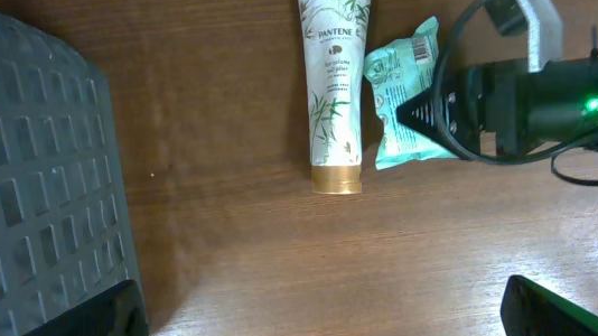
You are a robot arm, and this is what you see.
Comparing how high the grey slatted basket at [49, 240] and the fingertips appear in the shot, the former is higher.
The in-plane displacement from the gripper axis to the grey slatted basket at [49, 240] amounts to 186 millimeters to the left and 78 millimeters down.
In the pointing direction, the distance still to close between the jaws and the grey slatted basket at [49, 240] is 126 millimeters.
